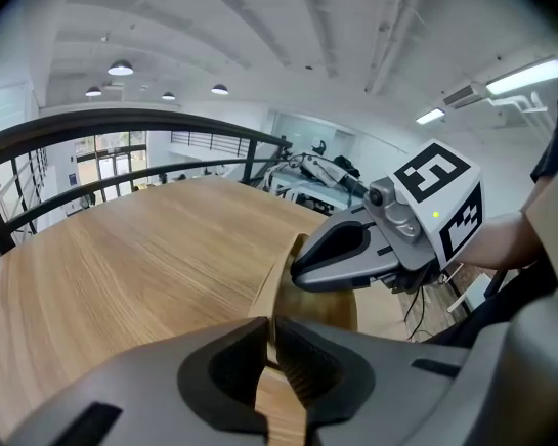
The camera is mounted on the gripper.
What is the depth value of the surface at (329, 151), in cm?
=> 549.8 centimeters or so.
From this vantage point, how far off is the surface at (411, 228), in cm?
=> Approximately 10.8 centimeters.
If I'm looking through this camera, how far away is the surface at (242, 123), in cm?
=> I'd say 531.8 centimeters.
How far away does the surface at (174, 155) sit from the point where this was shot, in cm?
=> Approximately 603.9 centimeters.
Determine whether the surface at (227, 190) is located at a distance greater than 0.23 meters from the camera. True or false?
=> True.
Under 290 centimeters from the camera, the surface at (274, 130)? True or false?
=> False.
